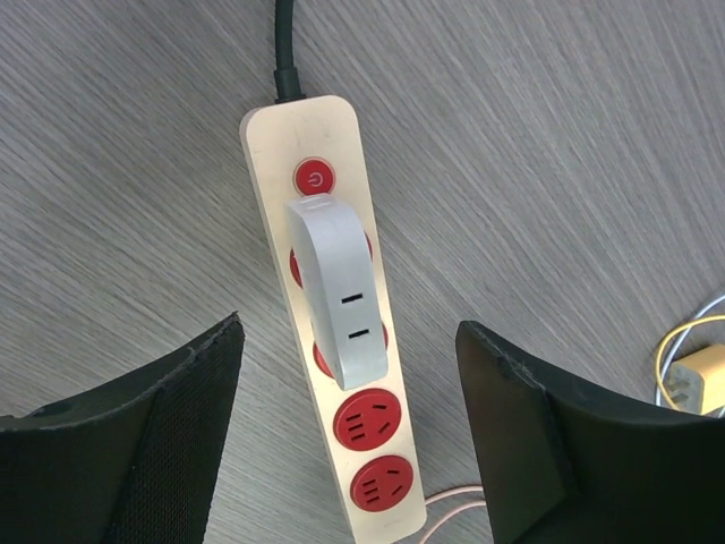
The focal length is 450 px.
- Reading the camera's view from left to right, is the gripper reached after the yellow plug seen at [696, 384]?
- no
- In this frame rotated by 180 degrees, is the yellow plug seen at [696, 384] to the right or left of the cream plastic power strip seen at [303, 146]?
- left
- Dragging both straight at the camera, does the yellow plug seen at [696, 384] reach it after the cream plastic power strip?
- yes
